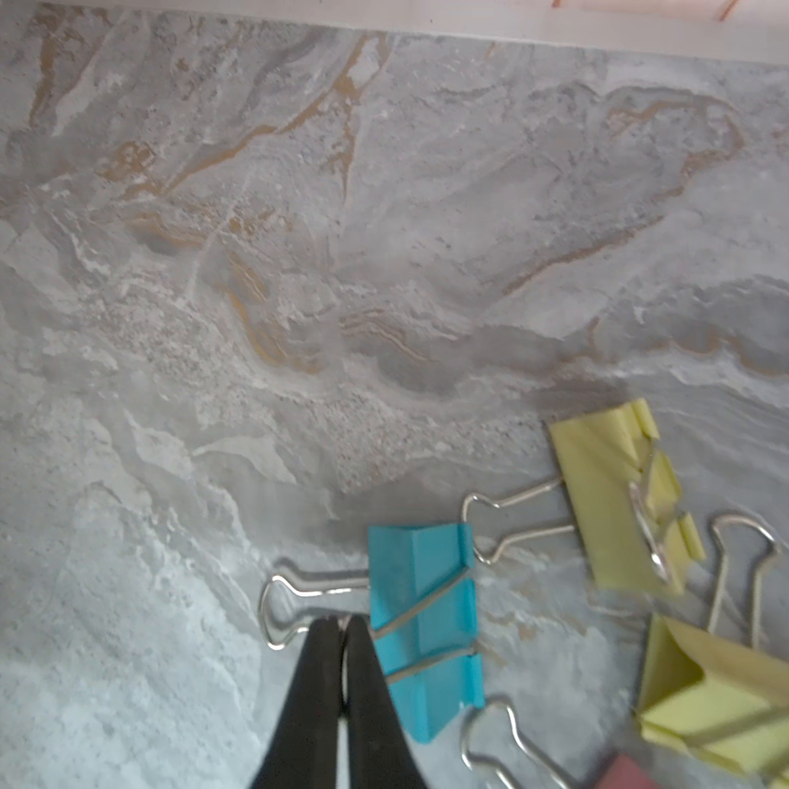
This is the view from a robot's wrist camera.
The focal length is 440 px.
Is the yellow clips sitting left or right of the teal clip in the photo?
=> right
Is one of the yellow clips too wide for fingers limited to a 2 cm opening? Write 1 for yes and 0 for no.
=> 1
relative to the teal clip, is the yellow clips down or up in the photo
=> up
